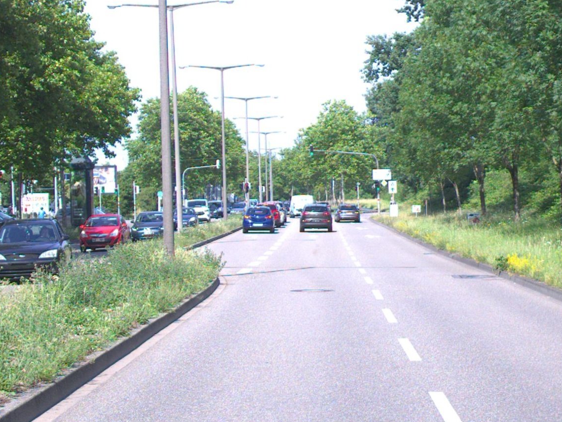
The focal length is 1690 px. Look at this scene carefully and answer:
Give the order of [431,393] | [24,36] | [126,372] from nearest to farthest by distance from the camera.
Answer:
1. [431,393]
2. [126,372]
3. [24,36]

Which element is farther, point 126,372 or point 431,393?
point 126,372

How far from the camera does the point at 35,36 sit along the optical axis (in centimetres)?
5612

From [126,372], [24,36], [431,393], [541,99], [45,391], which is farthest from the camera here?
[24,36]

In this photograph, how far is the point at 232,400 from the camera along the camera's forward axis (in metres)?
13.7

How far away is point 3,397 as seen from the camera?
1221cm

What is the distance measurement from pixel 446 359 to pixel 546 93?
25.6 m

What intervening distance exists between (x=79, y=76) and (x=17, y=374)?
56433mm

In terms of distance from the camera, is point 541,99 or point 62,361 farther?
point 541,99

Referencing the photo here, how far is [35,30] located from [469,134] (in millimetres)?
23164

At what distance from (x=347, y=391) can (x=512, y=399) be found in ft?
4.92

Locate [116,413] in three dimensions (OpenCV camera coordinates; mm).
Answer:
(-1251, 1533, 12890)

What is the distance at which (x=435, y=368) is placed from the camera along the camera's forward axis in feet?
54.3

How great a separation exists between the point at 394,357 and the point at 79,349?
438 centimetres

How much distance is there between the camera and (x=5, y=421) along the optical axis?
11.2m

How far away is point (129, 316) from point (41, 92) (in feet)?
159

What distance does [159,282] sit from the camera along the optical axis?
83.0 ft

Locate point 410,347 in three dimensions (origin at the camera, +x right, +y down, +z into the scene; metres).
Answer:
(1.46, 1.52, 18.97)

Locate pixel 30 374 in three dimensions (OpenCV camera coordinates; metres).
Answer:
(-1.87, 1.21, 12.68)

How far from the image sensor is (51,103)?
70.5m

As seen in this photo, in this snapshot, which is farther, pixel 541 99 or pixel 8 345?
pixel 541 99

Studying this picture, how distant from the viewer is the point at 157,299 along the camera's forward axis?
23.0 m

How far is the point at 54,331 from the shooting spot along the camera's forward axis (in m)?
15.1
